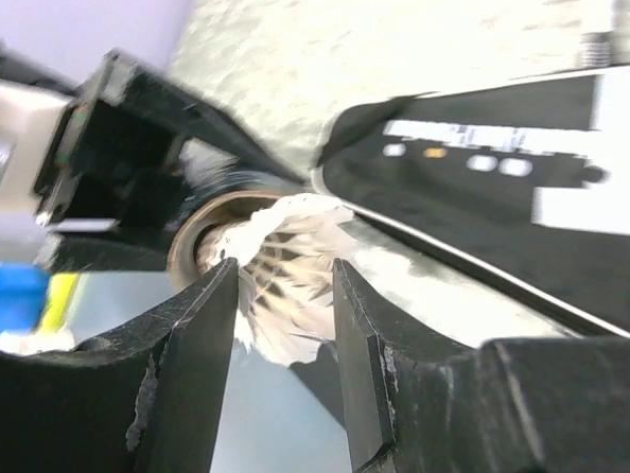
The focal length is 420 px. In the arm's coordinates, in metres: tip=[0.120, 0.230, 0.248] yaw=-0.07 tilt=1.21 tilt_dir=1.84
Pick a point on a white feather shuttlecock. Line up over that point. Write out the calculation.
White feather shuttlecock: at (289, 244)
Spot straight below the gripper: (489, 285)
Gap right in the picture ≈ -0.014 m
Gap up in the picture ≈ 0.012 m
Picture right, in the arm's axes = (cos(yaw), sin(yaw)) = (cos(-0.07), sin(-0.07)) = (0.998, -0.070)
Picture up, in the arm's axes = (-sin(yaw), cos(yaw)) = (0.070, 0.998)
Move = gap right · picture right + gap up · picture up = -0.014 · (0.998, -0.070) + 0.012 · (0.070, 0.998) = (-0.013, 0.013) m
Goal = tip + move = (0.120, 0.230) + (-0.013, 0.013) = (0.107, 0.243) m
Length of the move = √((-0.013)² + 0.013²) = 0.018 m
Lined up already (within 0.02 m)? 0.018 < 0.02, so yes
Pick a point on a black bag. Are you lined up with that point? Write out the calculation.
Black bag: at (504, 181)
Spot straight below the gripper: (489, 285)
Gap right in the picture ≈ 0.018 m
Gap up in the picture ≈ 0.073 m
Picture right, in the arm's axes = (cos(yaw), sin(yaw)) = (cos(-0.07), sin(-0.07)) = (0.998, -0.070)
Picture up, in the arm's axes = (-sin(yaw), cos(yaw)) = (0.070, 0.998)
Move = gap right · picture right + gap up · picture up = 0.018 · (0.998, -0.070) + 0.073 · (0.070, 0.998) = (0.023, 0.072) m
Goal = tip + move = (0.120, 0.230) + (0.023, 0.072) = (0.143, 0.302) m
Length of the move = √(0.023² + 0.072²) = 0.076 m
Lined up (within 0.02 m)? 0.076 ≥ 0.02, so no
